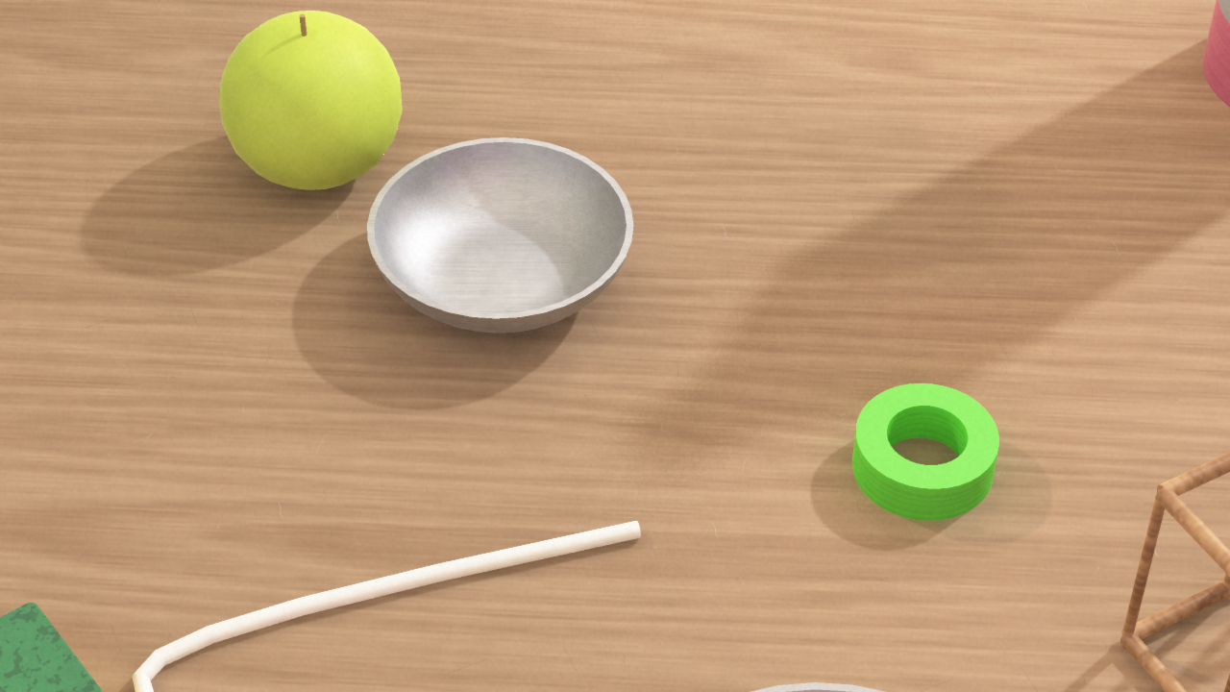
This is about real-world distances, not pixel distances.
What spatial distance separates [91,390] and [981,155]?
40.9cm

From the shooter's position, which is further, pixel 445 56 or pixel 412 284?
pixel 445 56

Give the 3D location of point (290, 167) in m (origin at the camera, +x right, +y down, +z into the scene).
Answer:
(-0.139, -0.077, 1.071)

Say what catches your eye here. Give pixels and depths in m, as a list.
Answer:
- bowl [500, 234]: 1.084 m

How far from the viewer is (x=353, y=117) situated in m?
1.064

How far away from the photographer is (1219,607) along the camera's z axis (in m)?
0.947

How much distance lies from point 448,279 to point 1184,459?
0.315m

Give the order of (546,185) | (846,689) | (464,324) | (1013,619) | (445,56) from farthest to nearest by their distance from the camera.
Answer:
(445,56) → (546,185) → (464,324) → (1013,619) → (846,689)

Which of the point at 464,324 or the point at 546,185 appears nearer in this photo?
the point at 464,324

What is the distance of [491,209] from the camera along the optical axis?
1091 mm

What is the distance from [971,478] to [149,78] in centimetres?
44.2

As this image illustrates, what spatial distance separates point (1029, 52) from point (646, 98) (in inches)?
7.30

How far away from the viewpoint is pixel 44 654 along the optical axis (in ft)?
2.915

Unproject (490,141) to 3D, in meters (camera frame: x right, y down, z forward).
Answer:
(-0.054, -0.089, 1.087)

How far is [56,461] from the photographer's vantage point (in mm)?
995

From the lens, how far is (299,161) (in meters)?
1.068

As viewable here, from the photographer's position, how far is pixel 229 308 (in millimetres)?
1056

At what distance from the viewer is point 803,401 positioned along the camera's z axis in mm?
1021
